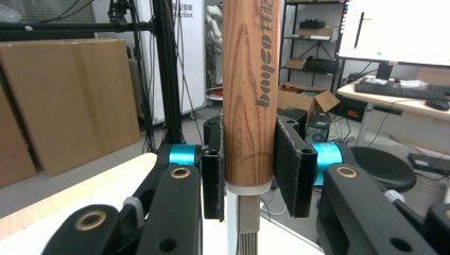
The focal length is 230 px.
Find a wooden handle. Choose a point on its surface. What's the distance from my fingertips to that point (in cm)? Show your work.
Where the fingertips would meet: at (243, 140), depth ≈ 11.2 cm
Wooden handle: at (251, 15), depth ≈ 8.5 cm
Forward = object depth - fingertip depth = 8.5 - 11.2 = -2.7 cm
Right of the fingertips ≈ 0.1 cm
Down from the fingertips ≈ -4.8 cm
Distance = √(forward² + right² + down²) = √((-2.7)² + 0.1² + (-4.8)²) = 5.5 cm
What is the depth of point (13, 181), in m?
1.56
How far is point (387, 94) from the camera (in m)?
1.24
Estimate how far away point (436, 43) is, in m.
1.15
